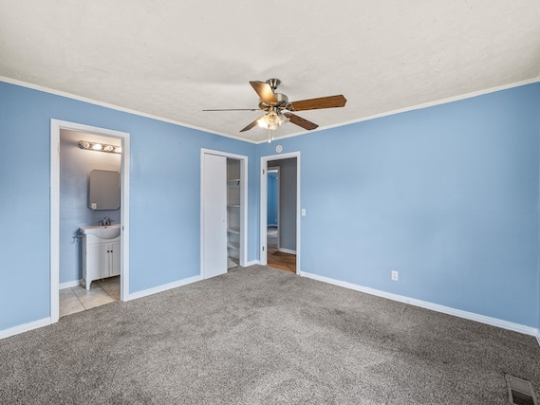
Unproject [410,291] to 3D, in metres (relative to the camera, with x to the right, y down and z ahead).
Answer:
(1.74, 1.11, 3.20)

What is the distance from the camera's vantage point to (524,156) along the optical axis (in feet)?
8.37

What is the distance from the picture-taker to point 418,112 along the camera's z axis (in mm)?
3141

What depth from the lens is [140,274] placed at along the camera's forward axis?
10.7 feet

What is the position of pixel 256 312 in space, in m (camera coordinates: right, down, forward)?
(-0.16, 1.28, 2.89)

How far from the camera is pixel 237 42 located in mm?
1791

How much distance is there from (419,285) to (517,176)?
1506 mm

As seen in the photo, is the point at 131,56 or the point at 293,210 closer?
the point at 131,56

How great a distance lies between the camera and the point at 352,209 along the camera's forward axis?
370cm

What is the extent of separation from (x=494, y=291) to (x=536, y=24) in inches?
93.7

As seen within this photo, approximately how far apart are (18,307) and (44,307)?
200 mm

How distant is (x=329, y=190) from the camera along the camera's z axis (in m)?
3.94

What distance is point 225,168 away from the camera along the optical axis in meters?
4.35

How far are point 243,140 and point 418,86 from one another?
2.87m

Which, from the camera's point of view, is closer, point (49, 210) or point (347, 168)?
point (49, 210)

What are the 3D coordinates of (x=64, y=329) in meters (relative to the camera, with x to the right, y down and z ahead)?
(-2.06, 1.27, 2.39)

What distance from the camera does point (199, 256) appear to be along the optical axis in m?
3.96

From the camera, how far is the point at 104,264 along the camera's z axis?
141 inches

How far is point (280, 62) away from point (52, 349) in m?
3.14

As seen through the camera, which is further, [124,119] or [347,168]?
[347,168]

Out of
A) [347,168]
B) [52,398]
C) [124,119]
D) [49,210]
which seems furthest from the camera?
[347,168]

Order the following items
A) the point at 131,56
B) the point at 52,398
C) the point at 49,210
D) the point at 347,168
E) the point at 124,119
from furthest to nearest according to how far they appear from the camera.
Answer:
the point at 347,168, the point at 124,119, the point at 49,210, the point at 131,56, the point at 52,398

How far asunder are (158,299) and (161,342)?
105 centimetres
